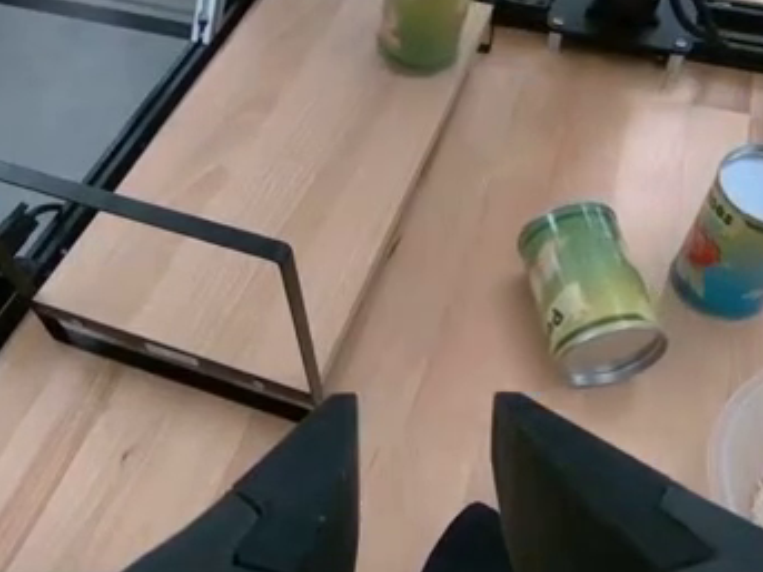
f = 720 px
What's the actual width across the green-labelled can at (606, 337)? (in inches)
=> ~2.5 in
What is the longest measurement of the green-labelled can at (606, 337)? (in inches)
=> ~4.6 in
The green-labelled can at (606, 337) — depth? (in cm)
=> ~42.2 cm
